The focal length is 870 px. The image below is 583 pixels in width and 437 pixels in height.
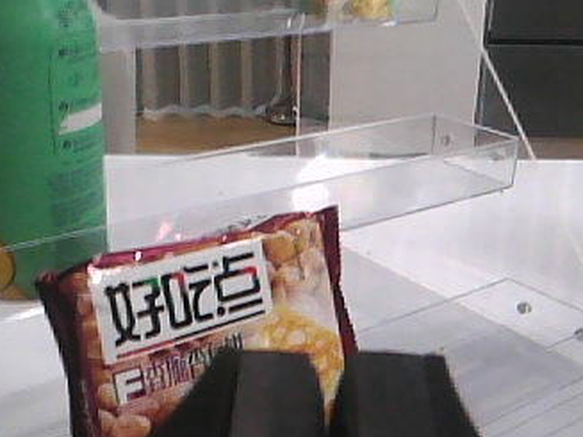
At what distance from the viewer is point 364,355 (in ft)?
0.36

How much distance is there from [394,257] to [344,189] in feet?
0.76

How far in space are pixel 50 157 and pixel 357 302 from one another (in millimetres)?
302

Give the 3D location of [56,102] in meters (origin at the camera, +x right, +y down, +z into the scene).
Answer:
(-0.095, -0.047, 0.360)

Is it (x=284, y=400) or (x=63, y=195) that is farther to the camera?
(x=63, y=195)

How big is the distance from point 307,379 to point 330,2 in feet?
1.47

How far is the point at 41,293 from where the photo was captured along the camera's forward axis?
353 millimetres

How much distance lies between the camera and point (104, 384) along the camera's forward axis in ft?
1.15

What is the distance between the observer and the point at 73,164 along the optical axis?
37.4cm

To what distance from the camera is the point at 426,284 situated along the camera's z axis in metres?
0.65

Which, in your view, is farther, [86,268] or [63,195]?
[63,195]

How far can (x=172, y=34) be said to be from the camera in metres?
0.48

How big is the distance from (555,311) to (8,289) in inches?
14.97

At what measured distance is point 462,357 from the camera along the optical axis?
0.54 m

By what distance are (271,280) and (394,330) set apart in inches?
8.06

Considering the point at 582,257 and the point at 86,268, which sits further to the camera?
the point at 582,257

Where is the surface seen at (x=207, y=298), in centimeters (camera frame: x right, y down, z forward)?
(-3.5, 3.4, 37.3)

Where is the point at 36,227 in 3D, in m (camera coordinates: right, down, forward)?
(-0.106, 0.004, 0.372)

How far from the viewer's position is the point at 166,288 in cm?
36.3

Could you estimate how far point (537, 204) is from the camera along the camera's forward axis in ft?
2.66

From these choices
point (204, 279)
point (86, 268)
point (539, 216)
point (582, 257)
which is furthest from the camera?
point (539, 216)

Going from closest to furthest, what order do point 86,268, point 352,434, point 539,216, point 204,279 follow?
point 352,434 → point 86,268 → point 204,279 → point 539,216

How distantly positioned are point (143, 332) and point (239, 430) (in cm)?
26.8
